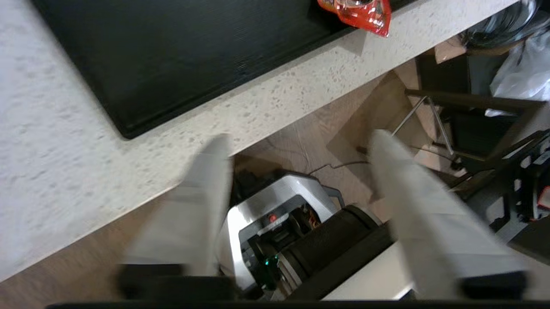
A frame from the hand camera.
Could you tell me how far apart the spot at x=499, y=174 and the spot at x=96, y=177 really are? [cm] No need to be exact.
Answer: about 51 centimetres
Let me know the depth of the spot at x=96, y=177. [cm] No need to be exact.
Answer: about 19 centimetres
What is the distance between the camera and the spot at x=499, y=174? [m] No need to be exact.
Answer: about 0.41 metres
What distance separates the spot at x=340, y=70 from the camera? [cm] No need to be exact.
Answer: about 24 centimetres
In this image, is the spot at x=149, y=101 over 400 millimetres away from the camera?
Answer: no
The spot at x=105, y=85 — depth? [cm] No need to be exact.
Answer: about 18 centimetres
